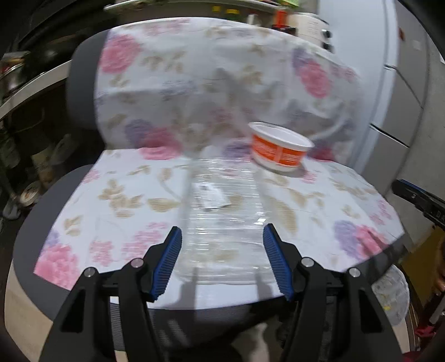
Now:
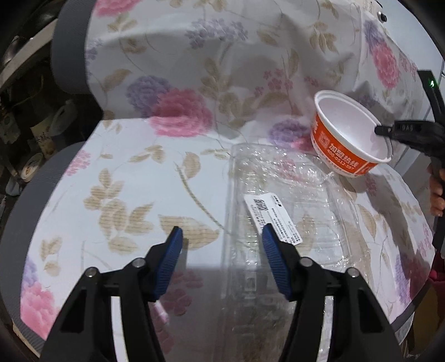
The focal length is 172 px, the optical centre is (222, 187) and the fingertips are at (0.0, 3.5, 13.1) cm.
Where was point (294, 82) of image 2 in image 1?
[234, 114]
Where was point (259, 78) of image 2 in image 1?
[208, 116]
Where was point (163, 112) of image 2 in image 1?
[148, 144]
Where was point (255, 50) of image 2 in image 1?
[203, 97]
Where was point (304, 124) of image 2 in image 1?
[248, 143]
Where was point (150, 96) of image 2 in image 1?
[139, 133]
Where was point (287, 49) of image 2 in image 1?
[226, 92]
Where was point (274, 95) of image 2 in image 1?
[221, 125]
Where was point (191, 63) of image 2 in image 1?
[164, 110]
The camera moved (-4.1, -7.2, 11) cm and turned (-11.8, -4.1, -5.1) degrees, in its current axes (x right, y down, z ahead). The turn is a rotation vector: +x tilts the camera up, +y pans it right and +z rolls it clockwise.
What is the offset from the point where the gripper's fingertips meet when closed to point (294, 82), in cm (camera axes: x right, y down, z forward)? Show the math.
In image 1: (234, 114)
Lens distortion: too large to triangulate
Depth by eye ~ 21.0 cm
Right of the camera ~ 11.2 cm
Down from the camera ~ -16.1 cm
Offset = (right, down, depth) - fingertips = (11.2, -16.1, 21.0) - (0.0, 3.5, 13.1) = (11.2, -19.6, 7.9) cm
Is that point where the fingertips would close? no
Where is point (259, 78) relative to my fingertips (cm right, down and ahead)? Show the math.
In image 1: (208, 116)
Lens distortion: too large to triangulate
Depth by eye ~ 20.3 cm
Right of the camera ~ 5.2 cm
Down from the camera ~ -15.4 cm
Offset = (right, down, depth) - fingertips = (5.2, -15.4, 20.3) - (0.0, 3.5, 13.1) = (5.2, -18.9, 7.2) cm
Is that point where the fingertips would close? no
